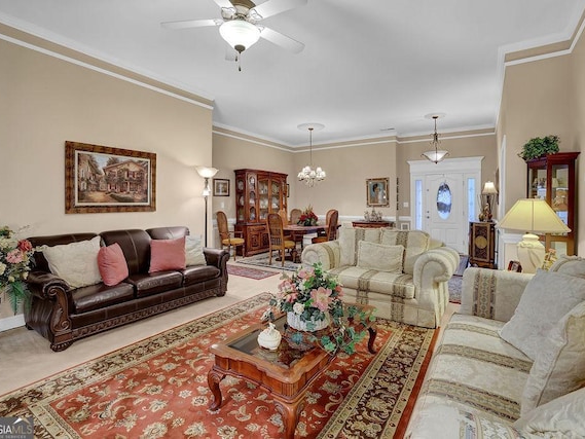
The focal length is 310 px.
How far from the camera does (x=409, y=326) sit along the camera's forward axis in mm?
3222

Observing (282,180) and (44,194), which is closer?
(44,194)

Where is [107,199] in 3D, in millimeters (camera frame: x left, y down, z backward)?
(2371, -250, -4068)

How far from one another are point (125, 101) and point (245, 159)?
375 cm

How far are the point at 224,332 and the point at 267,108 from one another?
4.37 m

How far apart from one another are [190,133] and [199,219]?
1415 mm

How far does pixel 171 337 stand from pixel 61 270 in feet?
4.05

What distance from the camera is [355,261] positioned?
4.04 m

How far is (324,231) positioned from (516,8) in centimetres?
498

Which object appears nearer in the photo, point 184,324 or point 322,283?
point 322,283

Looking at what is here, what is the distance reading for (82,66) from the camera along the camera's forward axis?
377cm

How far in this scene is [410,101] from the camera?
5.59 meters

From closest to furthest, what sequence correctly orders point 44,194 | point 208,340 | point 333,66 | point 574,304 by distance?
point 574,304 < point 208,340 < point 44,194 < point 333,66

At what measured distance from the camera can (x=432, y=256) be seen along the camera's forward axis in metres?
3.15

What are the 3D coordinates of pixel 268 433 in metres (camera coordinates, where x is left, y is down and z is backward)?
(0.13, 1.19, -1.75)

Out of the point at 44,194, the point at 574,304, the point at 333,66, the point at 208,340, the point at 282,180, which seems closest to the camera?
the point at 574,304

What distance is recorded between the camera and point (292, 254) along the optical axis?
271 inches

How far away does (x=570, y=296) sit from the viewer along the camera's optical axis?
158cm

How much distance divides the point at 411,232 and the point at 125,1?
3794 mm

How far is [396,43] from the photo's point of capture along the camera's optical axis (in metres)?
3.60

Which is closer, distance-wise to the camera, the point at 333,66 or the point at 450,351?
the point at 450,351

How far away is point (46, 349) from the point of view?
279cm

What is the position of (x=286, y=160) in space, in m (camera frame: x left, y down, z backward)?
(0.18, -1.73, -9.27)
